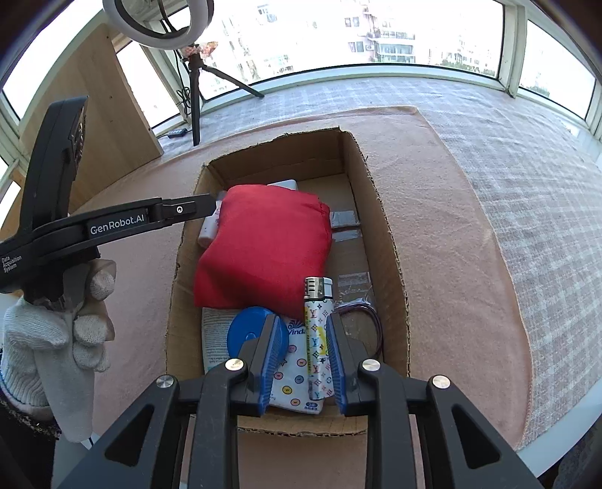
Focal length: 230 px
the spot at pixel (363,380) camera range (mm) = 72
the spot at pixel (353,167) distance from viewpoint (mm) = 217
depth order the spot at pixel (318,272) vs the spot at pixel (459,144) - farther = spot at pixel (459,144)
line length the spot at pixel (353,167) to the spot at pixel (360,79) (mm) = 379
far object the spot at pixel (360,79) vs the spot at pixel (426,333) = spot at pixel (360,79)
distance from camera to the spot at pixel (303,140) (mm) = 225
